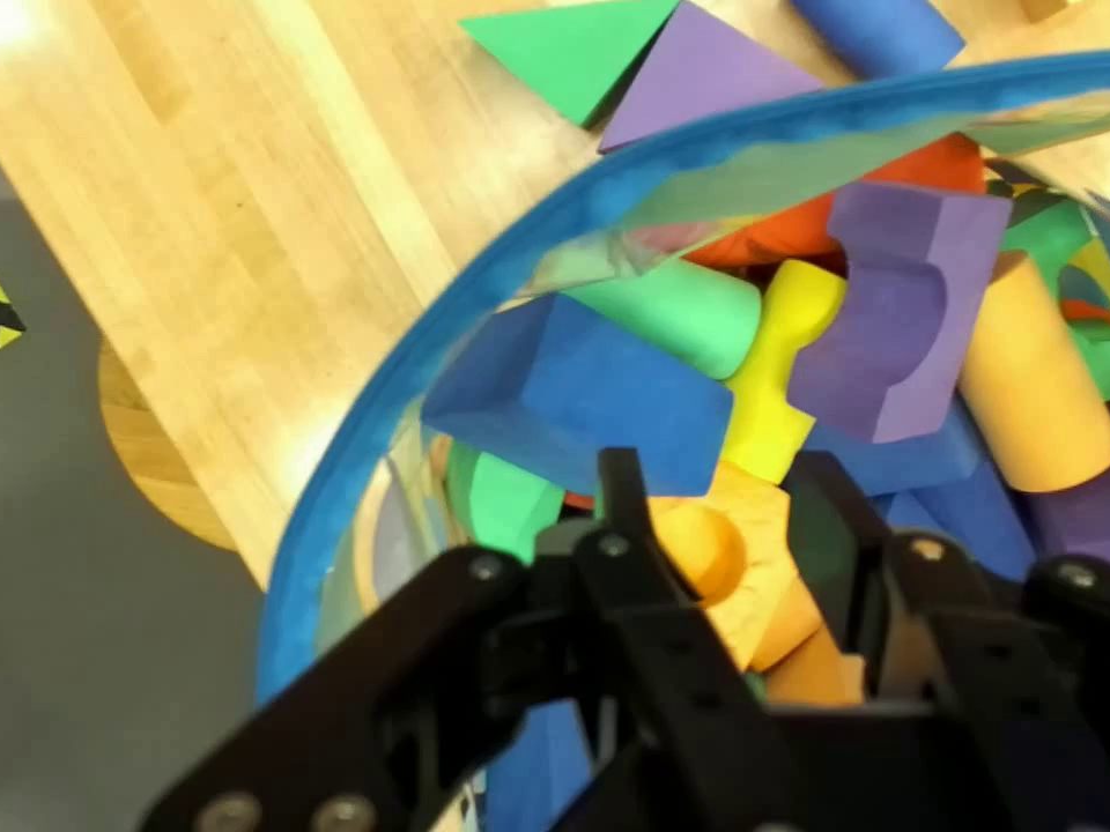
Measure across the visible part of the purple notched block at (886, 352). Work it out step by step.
Actual span ≈ 7.7 cm
Opposite edges: (865, 441), (926, 188)
Span in the image = √((926 - 865)² + (441 - 188)²) = 260 px
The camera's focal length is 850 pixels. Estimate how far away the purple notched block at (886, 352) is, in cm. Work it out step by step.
Depth = focal length × actual span / span in the image = 850 × 7.7 / 260 = 25.2 cm
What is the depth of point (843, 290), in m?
0.27
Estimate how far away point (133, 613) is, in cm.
171.4
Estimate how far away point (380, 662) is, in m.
0.10
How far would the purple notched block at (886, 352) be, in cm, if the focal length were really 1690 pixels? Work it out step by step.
Depth = focal length × actual span / span in the image = 1690 × 7.7 / 260 = 50.0 cm
